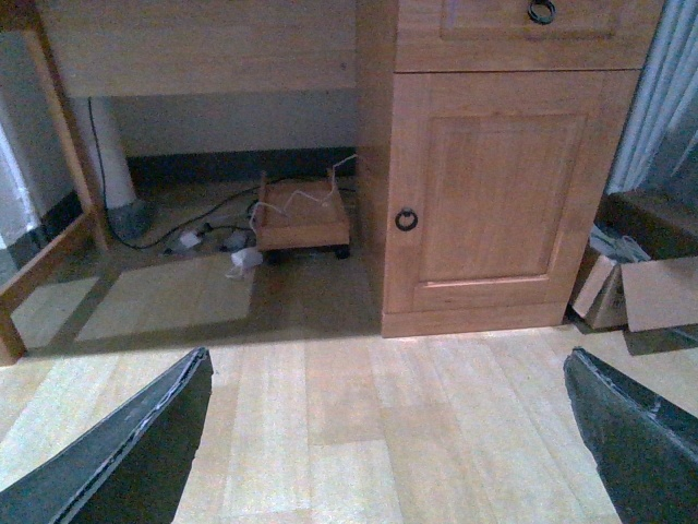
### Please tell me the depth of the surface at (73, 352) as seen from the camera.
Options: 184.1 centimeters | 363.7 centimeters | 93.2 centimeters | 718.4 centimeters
93.2 centimeters

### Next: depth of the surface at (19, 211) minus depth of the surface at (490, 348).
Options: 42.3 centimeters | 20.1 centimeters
20.1 centimeters

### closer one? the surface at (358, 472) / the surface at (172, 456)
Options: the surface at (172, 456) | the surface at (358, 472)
the surface at (172, 456)

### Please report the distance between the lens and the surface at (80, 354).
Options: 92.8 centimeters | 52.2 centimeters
92.8 centimeters

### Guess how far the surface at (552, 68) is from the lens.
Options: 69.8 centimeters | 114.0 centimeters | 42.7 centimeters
69.8 centimeters

